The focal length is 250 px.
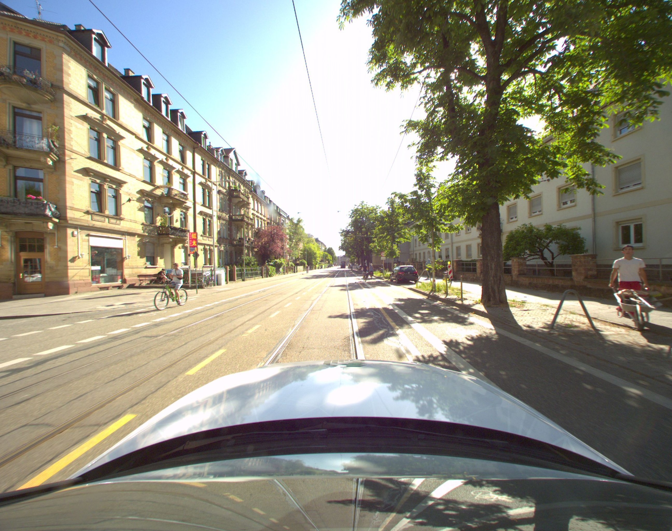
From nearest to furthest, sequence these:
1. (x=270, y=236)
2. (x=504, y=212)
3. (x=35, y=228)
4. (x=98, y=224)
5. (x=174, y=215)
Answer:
1. (x=35, y=228)
2. (x=98, y=224)
3. (x=504, y=212)
4. (x=174, y=215)
5. (x=270, y=236)

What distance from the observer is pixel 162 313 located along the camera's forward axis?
324 inches

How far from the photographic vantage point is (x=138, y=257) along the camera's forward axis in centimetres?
2067

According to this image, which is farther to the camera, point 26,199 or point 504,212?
point 504,212

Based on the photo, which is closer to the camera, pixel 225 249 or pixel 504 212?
pixel 504 212

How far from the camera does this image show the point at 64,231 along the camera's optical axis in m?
15.2

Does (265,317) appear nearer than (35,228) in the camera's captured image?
Yes

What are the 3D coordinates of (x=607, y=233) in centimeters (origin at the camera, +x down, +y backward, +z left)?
(-170, -1447, -1533)

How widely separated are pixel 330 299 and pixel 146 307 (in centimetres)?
721

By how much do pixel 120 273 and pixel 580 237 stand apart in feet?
105

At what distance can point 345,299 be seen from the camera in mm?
10585

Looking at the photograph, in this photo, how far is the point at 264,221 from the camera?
177 ft

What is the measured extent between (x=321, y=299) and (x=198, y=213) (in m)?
24.9

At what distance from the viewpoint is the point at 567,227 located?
17.0 metres

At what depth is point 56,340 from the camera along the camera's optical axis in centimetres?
531

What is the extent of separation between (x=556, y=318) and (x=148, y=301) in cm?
1568

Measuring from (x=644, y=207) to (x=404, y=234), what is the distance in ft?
52.1

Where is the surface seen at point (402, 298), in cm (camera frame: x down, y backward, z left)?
(148, -1103, -271)

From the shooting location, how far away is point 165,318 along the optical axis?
7382 mm

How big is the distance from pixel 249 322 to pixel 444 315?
5392 mm

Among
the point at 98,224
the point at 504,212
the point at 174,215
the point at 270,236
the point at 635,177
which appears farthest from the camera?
the point at 270,236

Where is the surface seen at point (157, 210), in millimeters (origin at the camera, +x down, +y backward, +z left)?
(-4798, -22843, 16642)

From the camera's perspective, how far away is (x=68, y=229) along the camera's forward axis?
15.4 m
